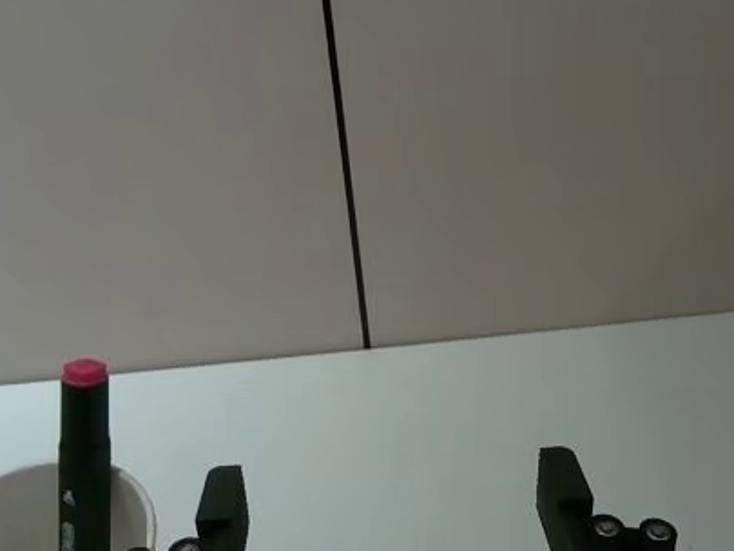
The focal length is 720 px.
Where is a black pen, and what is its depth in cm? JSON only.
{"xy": [82, 457], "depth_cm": 23.5}
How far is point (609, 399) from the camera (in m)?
0.43
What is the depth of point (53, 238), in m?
0.43
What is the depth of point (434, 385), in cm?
44.9
